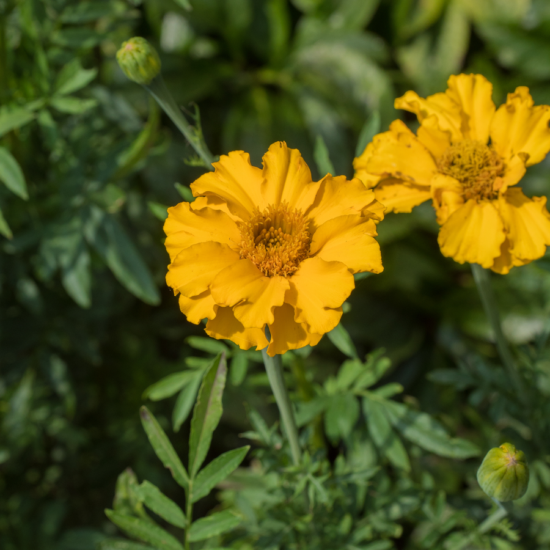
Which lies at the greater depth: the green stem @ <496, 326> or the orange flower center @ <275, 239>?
green stem

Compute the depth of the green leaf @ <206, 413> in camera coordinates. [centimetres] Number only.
21.8

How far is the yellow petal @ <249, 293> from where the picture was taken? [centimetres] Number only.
19.1

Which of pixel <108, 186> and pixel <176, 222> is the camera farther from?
pixel <108, 186>

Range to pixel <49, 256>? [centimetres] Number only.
30.8

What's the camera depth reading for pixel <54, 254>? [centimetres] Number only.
31.0

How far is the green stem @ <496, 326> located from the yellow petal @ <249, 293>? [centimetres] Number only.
8.5

